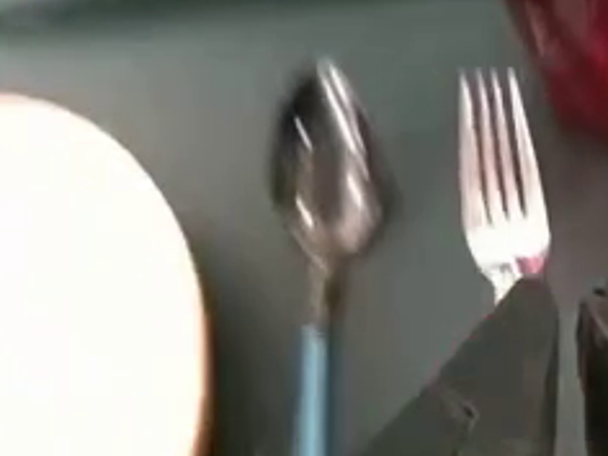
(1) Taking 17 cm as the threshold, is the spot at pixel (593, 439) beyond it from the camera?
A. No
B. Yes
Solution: A. No
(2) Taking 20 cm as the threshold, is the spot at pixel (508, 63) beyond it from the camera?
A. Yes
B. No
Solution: A. Yes
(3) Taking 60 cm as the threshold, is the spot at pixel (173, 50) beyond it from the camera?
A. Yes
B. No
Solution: B. No
